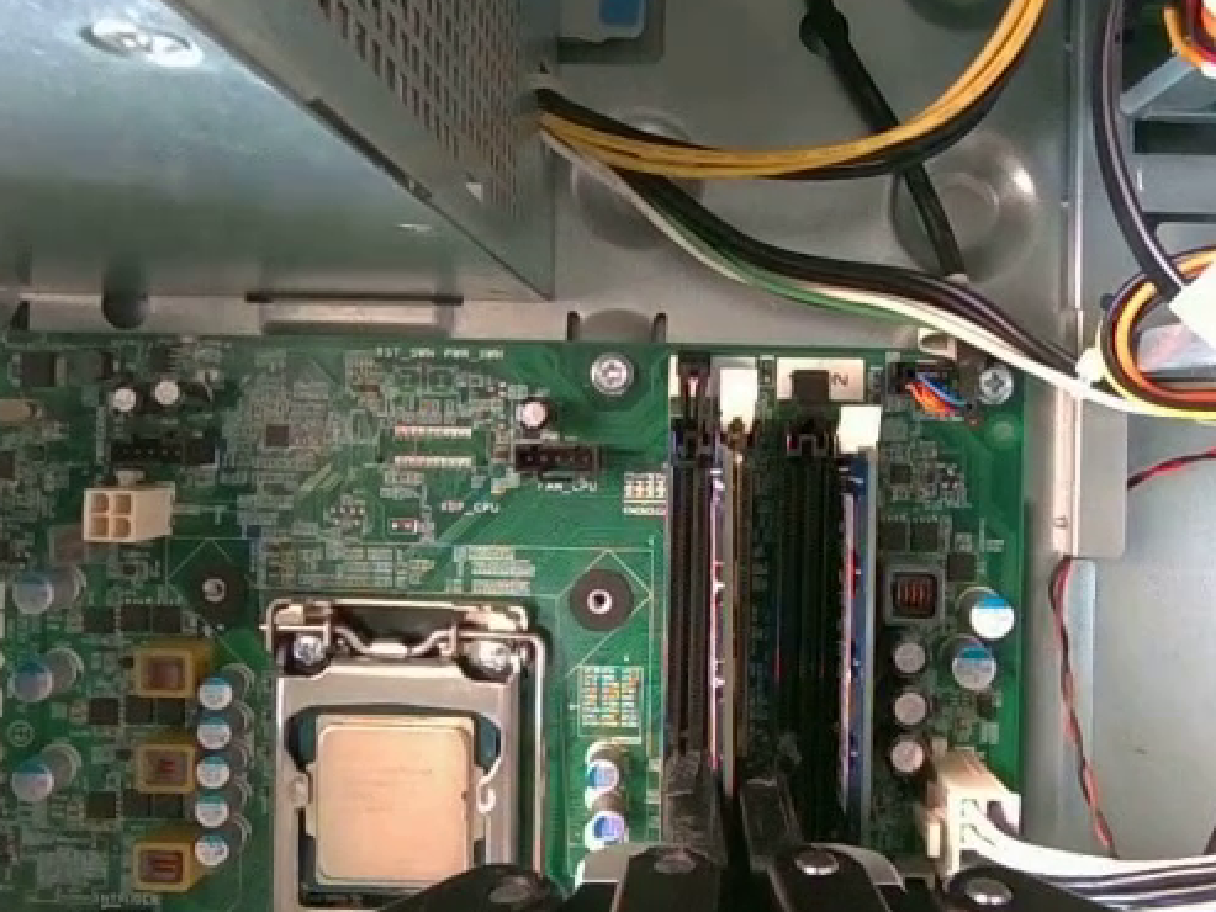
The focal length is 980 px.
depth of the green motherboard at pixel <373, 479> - 189 mm
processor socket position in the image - <383, 797>
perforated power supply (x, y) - <250, 30>
